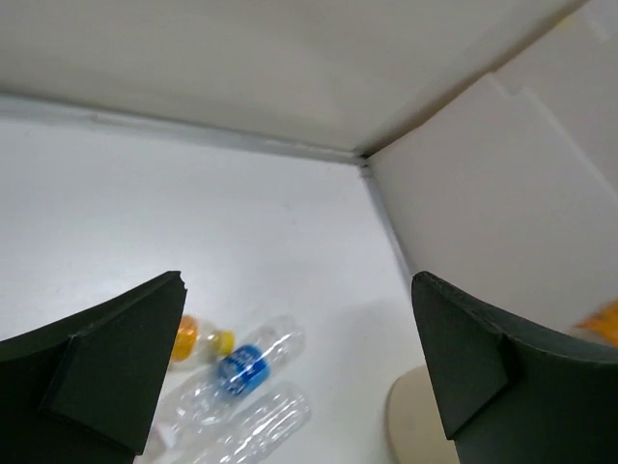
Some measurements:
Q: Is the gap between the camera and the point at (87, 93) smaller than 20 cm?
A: no
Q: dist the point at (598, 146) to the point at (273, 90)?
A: approximately 59.9 cm
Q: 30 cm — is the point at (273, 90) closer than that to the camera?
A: no
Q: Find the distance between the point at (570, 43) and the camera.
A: approximately 71.1 cm
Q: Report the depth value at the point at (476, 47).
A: approximately 72.3 cm
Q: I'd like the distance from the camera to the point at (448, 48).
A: approximately 70.0 cm
